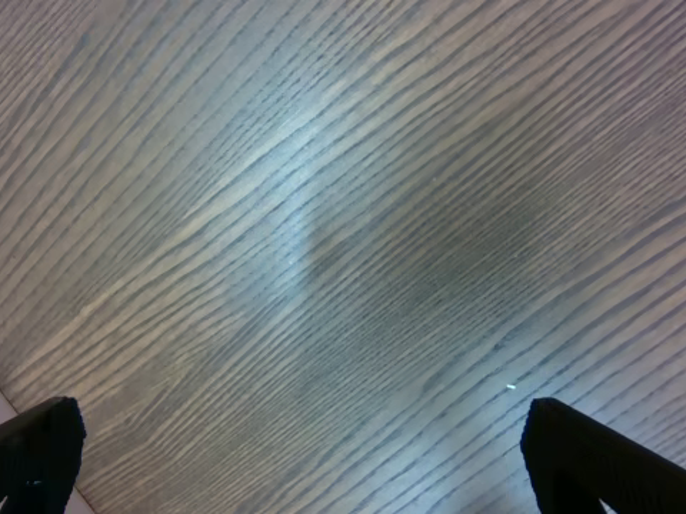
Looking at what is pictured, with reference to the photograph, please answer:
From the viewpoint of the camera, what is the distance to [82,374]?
289mm

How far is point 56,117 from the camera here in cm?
26.3

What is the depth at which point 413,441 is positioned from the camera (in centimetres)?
28.6

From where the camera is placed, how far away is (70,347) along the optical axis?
286 millimetres

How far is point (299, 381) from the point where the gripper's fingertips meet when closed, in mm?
194

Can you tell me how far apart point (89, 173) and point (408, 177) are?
7.49 inches

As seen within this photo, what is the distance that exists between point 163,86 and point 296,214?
0.107 metres

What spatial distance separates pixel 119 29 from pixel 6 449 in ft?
0.846

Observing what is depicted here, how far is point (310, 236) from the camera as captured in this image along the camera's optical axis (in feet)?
0.881

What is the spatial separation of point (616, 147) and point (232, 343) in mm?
239

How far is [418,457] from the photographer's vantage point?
28.7cm

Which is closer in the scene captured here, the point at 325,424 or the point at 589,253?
the point at 589,253

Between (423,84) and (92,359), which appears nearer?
(423,84)

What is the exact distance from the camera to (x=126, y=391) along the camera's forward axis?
0.289m

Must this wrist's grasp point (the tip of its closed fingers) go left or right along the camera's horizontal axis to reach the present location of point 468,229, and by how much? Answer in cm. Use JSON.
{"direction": "right", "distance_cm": 7.8}

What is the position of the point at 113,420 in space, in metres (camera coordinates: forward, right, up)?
(0.293, -0.152, -0.109)

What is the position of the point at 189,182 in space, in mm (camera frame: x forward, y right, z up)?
(266, -91, 44)

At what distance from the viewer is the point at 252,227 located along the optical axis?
0.883ft

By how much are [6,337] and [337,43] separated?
0.925ft

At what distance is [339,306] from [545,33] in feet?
0.592

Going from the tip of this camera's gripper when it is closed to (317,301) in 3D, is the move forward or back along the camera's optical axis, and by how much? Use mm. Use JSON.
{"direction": "forward", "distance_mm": 180}

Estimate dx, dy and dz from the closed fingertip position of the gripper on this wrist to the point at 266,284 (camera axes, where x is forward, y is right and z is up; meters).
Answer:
(0.180, -0.036, 0.018)

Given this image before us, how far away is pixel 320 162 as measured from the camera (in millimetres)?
261

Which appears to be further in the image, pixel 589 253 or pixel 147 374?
pixel 147 374

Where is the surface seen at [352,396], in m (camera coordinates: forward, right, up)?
(0.283, 0.005, -0.084)
